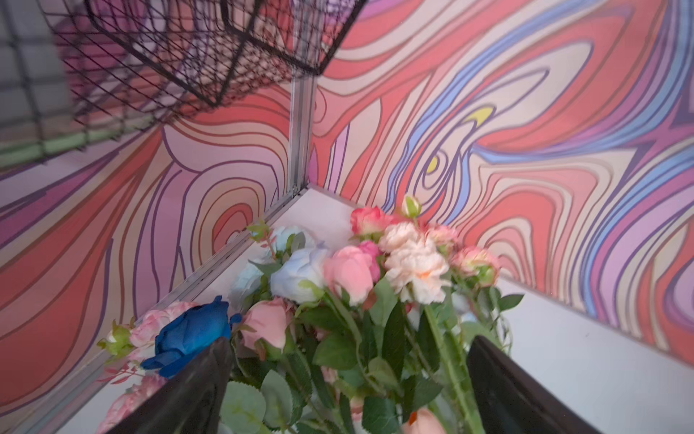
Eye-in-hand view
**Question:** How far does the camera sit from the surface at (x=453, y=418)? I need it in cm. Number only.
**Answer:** 23.0

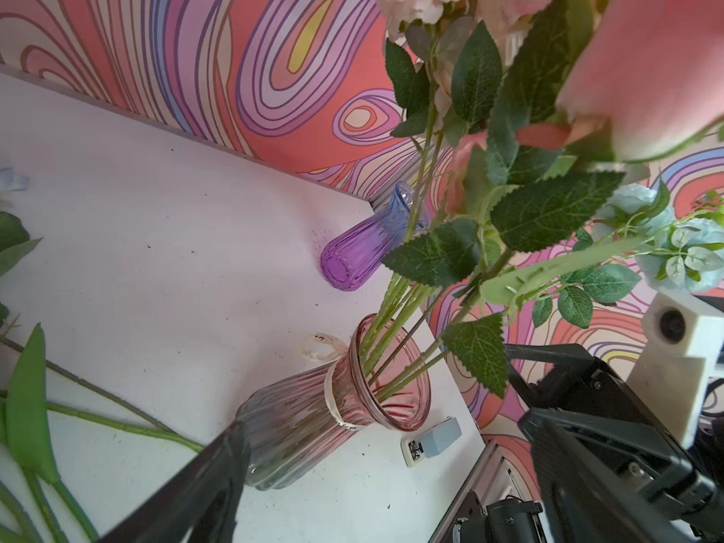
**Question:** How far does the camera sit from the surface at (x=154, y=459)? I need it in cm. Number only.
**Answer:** 30.9

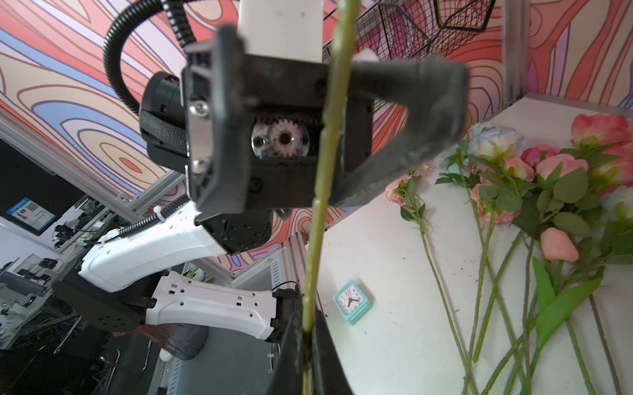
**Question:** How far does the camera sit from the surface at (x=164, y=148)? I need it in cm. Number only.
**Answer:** 17.4

